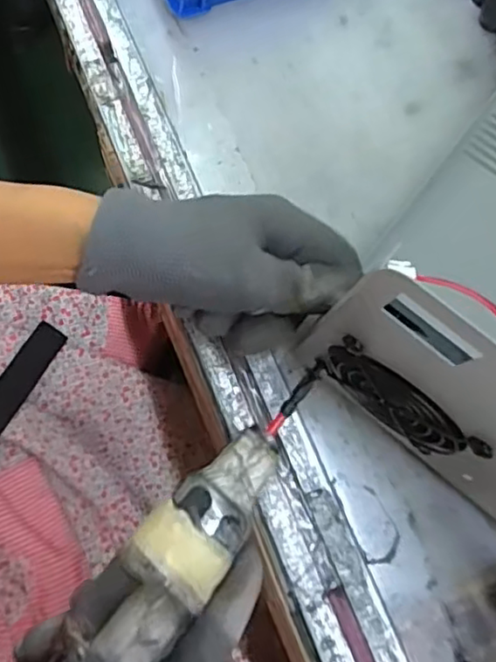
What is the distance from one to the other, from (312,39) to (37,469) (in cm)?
34.6

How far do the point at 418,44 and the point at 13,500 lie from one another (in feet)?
1.327

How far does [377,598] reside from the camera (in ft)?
1.118

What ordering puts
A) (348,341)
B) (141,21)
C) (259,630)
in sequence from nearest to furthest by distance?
1. (348,341)
2. (141,21)
3. (259,630)

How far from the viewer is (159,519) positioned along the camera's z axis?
0.290 metres

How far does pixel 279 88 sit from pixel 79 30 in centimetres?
14.4

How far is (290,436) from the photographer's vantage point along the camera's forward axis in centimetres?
35.0

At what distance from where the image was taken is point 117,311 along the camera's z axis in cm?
49.5

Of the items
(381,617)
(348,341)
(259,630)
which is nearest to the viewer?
(348,341)

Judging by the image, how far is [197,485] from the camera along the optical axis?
29.6 cm

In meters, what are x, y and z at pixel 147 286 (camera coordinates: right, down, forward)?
(-0.049, -0.022, 0.291)

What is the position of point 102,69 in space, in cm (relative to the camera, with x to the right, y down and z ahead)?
(-9.6, -17.3, 37.7)

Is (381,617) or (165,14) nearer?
(381,617)

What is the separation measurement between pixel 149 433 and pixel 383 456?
213 mm

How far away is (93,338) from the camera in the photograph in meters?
0.483

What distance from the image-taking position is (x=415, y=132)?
0.397 m

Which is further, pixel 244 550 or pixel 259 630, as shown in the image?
pixel 259 630

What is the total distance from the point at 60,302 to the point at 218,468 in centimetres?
23.4

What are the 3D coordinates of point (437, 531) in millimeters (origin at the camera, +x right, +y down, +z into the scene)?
(94, 98, 350)

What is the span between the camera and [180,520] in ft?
0.941

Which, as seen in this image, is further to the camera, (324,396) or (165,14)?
(165,14)

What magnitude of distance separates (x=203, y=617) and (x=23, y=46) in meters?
1.225

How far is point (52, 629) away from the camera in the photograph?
29.3 centimetres
